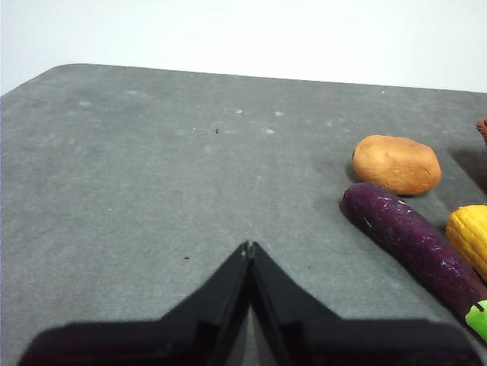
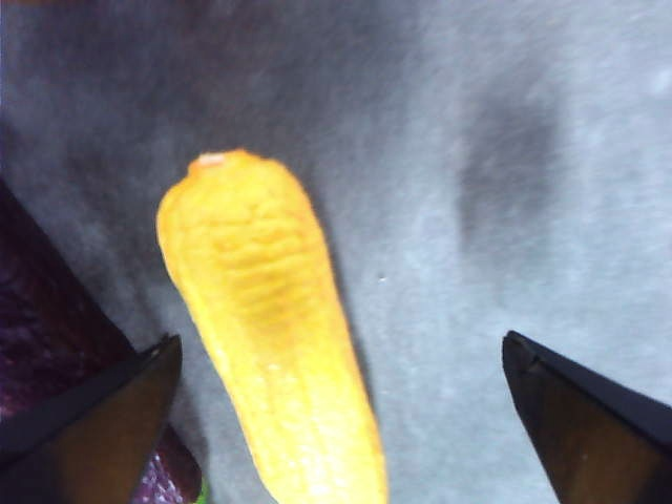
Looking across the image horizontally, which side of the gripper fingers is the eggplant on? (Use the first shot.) right
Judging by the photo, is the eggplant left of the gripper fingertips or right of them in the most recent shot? left
